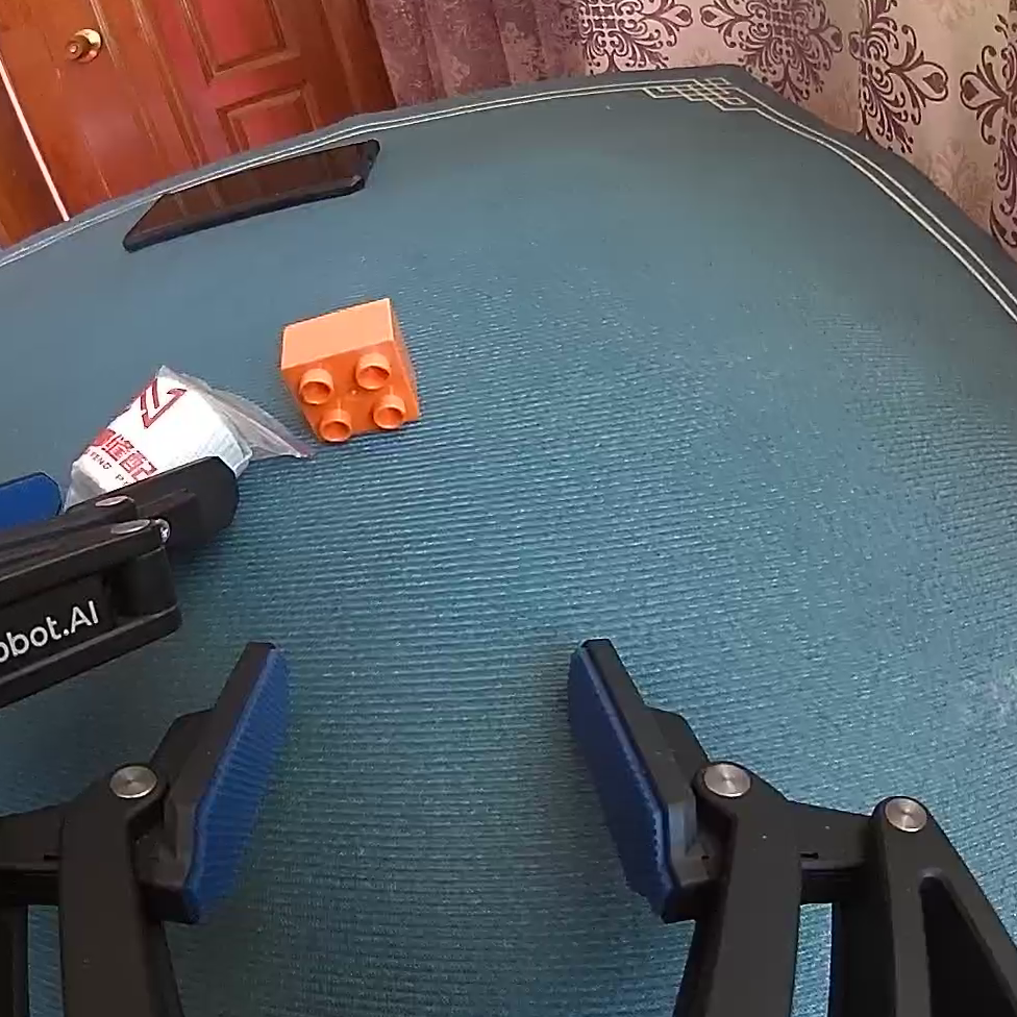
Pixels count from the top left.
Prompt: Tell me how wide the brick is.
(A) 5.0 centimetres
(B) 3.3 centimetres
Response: B

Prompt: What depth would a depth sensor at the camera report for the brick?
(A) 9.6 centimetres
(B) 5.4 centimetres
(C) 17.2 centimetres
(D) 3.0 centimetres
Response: C

